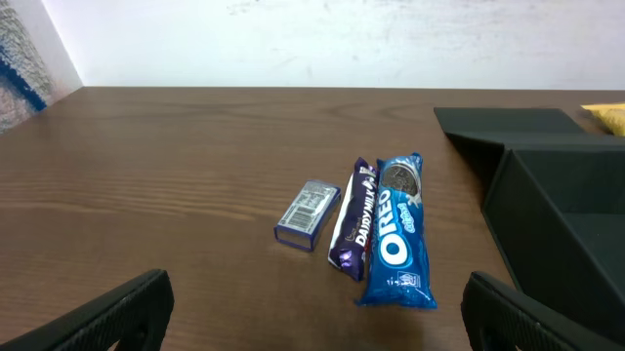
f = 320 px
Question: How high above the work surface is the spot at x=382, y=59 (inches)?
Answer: 1.8 inches

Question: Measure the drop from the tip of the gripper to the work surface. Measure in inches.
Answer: 6.1 inches

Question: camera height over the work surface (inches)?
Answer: 9.5 inches

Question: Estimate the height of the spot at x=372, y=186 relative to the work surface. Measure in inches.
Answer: 1.2 inches

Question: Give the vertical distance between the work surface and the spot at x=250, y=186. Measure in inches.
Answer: 0.0 inches

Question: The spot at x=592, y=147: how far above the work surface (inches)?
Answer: 3.2 inches

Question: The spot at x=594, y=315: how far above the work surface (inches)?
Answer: 2.3 inches

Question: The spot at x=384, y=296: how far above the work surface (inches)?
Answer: 1.0 inches

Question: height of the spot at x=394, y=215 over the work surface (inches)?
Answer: 1.6 inches

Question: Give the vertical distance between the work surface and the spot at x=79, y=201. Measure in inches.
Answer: 0.0 inches

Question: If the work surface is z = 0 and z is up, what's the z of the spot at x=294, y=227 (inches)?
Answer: 0.9 inches

